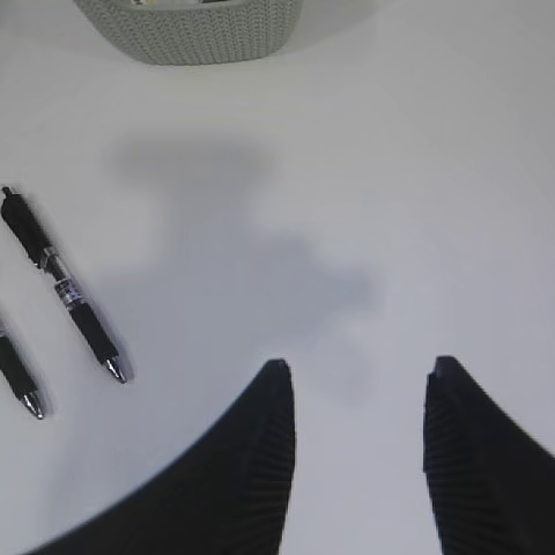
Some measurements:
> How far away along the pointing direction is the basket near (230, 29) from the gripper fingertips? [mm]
284 mm
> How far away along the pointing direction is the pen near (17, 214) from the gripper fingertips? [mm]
239 mm
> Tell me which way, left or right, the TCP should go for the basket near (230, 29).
Left
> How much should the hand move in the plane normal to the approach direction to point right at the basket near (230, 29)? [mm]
73 mm left and 54 mm up
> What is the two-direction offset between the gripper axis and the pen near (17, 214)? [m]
0.206 m left and 0.050 m down
